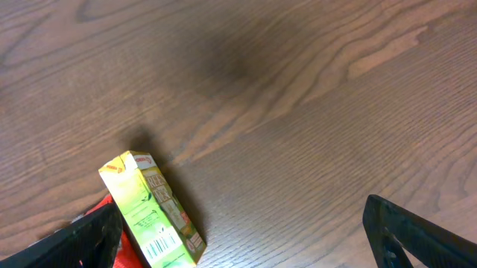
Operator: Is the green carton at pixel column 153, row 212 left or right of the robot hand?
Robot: left
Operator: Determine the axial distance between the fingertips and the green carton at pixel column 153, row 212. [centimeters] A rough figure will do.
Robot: 11
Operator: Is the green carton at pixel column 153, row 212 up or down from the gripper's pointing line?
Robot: down
